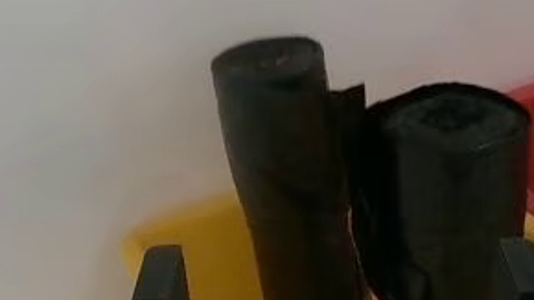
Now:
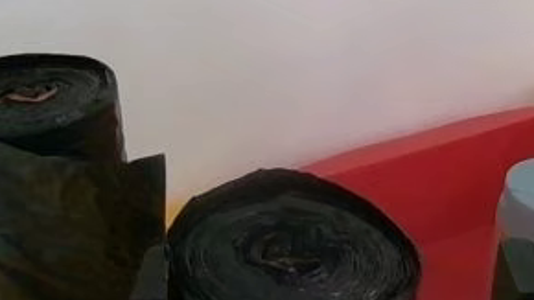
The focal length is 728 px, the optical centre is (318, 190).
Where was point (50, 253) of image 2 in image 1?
[293, 159]
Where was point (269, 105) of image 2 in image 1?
[411, 68]
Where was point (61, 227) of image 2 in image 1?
[300, 140]
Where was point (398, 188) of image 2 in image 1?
hidden
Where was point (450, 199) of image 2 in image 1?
out of view
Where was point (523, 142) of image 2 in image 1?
out of view
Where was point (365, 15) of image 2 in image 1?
out of view
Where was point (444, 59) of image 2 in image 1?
out of view
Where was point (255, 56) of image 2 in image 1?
[398, 30]
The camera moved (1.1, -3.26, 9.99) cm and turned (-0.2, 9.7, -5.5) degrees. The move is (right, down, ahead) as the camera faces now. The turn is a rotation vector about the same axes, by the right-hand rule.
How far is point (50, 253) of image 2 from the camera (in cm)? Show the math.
In image 1: (293, 159)
Lens distortion: small
Corrected for the turn = (293, 159) rotated by (0.2, -9.7, 5.5) degrees = (171, 147)
Parallax in x = 171 − 50 = 121 px
Pixels from centre = 171 − 318 = -147 px
Depth = (focal length × move right − pixels from centre × move ahead) / parallax = (728 × 1.1 − (-147) × 9.99) / 121 = (800.8 − (-1468.53)) / 121 = 2269.33 / 121 = 18.8 cm
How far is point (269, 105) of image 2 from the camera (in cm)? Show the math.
In image 1: (411, 68)
Lens distortion: small
Corrected for the turn = (411, 68) rotated by (0.2, -9.7, 5.5) degrees = (299, 70)
Parallax in y = 70 − 105 = -35 px
Pixels from centre = 70 − 190 = -120 px
Depth = (focal length × move down − pixels from centre × move ahead) / parallax = (728 × (-3.26) − (-120) × 9.99) / (-35) = (-2373.28 − (-1198.8)) / (-35) = -1174.48 / (-35) = 33.6 cm
